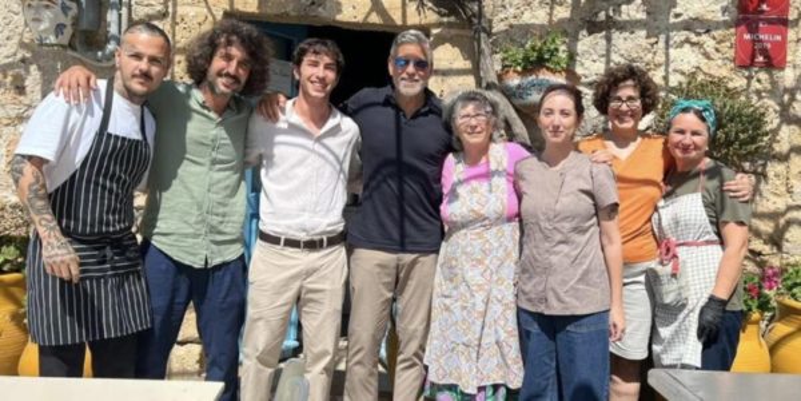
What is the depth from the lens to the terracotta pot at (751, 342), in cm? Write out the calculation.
Edge pixels: (753, 312), (751, 372)
Actual size across the view: about 32.7 cm
Size in pixels = sqrt((753 - 751)^2 + (372 - 312)^2) = 60 px
Focal length: about 700 px
Depth = focal length * actual size / size in pixels = 700 * 32.7 / 60 = 381.5 cm
